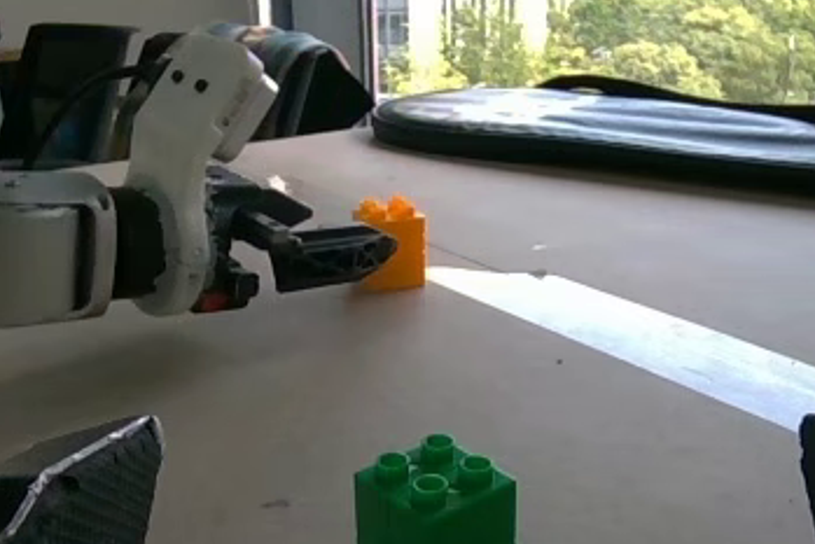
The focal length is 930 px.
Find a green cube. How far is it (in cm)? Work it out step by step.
Pixel: (433, 505)
Edges: (358, 536), (514, 536)
Span in the image = 514 - 358 = 156 px
Actual span ~ 4.1 cm
Distance = focal length * actual span / span in the image = 930 * 4.1 / 156 = 24.4 cm
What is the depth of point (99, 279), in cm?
36.0
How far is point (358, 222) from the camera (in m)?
0.46
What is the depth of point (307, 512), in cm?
28.8
